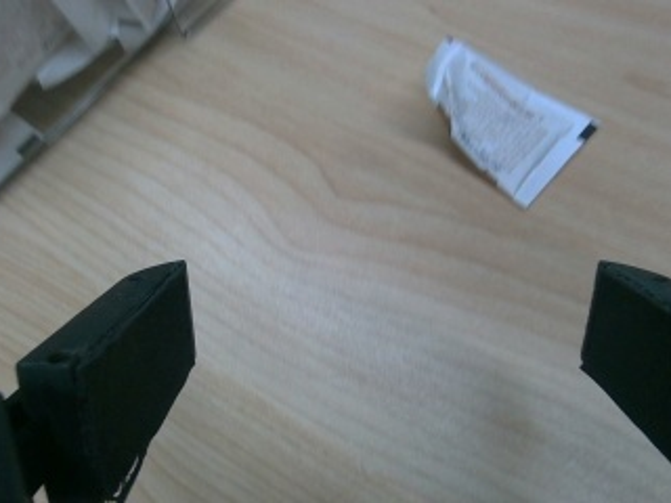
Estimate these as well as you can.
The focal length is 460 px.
Query: Which has the larger distance to the camera, the spot at pixel (x=164, y=124) or the spot at pixel (x=663, y=200)?
Result: the spot at pixel (x=164, y=124)
Query: How far does the camera sit from the spot at pixel (x=51, y=181)?
Result: 183mm
Query: What's the z-distance of the spot at pixel (x=659, y=154) from the camera?
Result: 163mm
